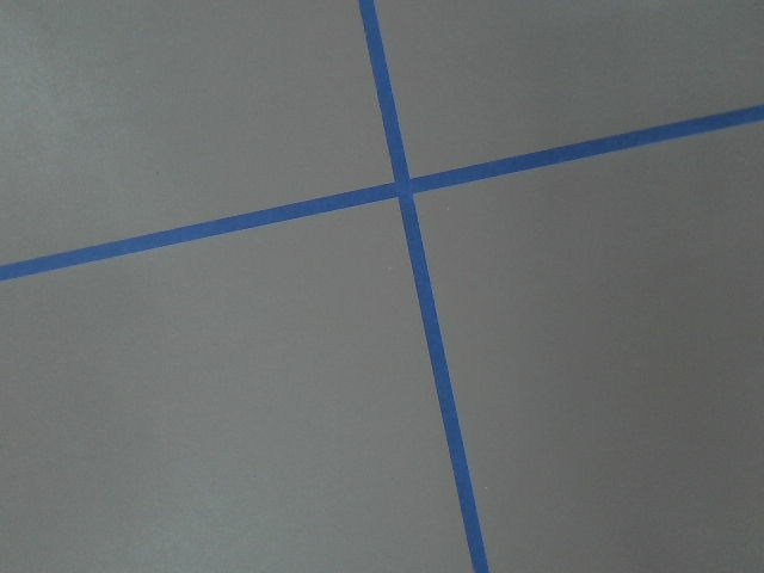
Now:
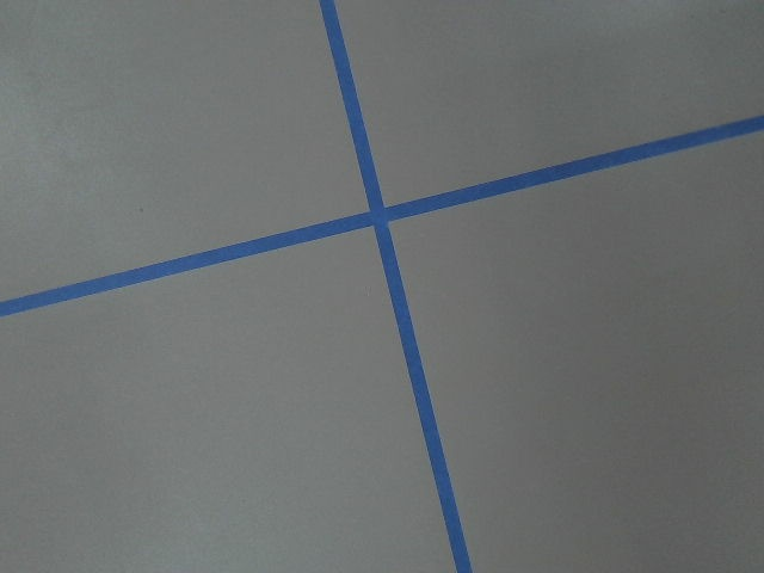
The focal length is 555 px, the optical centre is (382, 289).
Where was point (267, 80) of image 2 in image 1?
[292, 41]
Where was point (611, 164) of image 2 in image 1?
[648, 141]
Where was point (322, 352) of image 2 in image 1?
[340, 327]
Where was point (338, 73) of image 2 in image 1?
[366, 36]
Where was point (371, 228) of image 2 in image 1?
[395, 200]
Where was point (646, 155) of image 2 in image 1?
[684, 134]
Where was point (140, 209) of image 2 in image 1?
[155, 172]
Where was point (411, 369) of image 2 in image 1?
[431, 347]
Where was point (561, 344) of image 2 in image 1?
[588, 327]
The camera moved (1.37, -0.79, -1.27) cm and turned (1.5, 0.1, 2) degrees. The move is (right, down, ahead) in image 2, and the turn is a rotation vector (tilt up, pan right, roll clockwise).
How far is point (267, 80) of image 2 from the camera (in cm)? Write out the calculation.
Same point in image 1: (292, 41)
Lens distortion: small
Without the rotation = (292, 41) rotated by (-1.5, -0.1, -2) degrees = (284, 61)
Parallax in y = 61 - 80 = -19 px
Pixels from centre = 61 - 289 = -228 px
Depth = (focal length × move down - pixels from centre × move ahead) / parallax = (555 × (-0.79) - (-228) × (-1.27)) / (-19) = (-438.45 - 289.56) / (-19) = -728.01 / (-19) = 38.3 cm
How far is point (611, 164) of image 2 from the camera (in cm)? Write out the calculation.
Same point in image 1: (648, 141)
Lens distortion: small
Without the rotation = (648, 141) rotated by (-1.5, -0.1, -2) degrees = (640, 147)
Parallax in x = 640 - 611 = 29 px
Pixels from centre = 640 - 382 = 258 px
Depth = (focal length × move right - pixels from centre × move ahead) / parallax = (555 × 1.37 - 258 × (-1.27)) / 29 = (760.35 - (-327.66)) / 29 = 1088.01 / 29 = 37.5 cm
